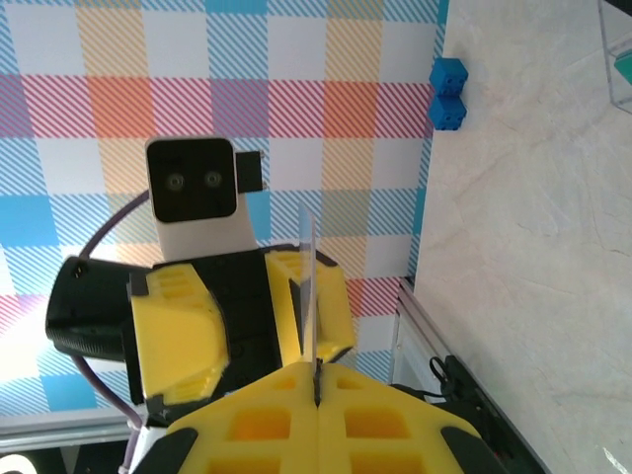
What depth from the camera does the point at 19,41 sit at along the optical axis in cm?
52.8

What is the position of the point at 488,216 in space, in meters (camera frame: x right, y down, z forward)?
(0.211, -0.026, 0.462)

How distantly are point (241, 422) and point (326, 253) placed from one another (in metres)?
0.64

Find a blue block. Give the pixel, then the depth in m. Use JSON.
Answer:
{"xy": [446, 90], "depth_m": 0.502}

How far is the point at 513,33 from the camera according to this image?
1.319 feet

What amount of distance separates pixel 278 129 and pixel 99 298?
0.44m

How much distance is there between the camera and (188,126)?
59.7 cm

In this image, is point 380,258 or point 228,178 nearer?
point 228,178

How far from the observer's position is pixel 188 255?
0.659ft

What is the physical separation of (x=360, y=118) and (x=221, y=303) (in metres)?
0.51

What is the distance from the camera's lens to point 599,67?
30.5cm

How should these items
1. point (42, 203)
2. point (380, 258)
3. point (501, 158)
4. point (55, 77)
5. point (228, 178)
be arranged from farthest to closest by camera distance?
point (380, 258), point (42, 203), point (55, 77), point (501, 158), point (228, 178)

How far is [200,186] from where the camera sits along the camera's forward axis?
195mm

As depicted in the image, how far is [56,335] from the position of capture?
23.2 centimetres

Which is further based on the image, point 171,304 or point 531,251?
point 531,251

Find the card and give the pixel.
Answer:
(311, 286)

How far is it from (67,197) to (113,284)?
1.496ft

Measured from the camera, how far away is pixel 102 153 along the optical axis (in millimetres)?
593

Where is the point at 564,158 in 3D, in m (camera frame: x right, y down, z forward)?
(0.226, -0.071, 0.343)
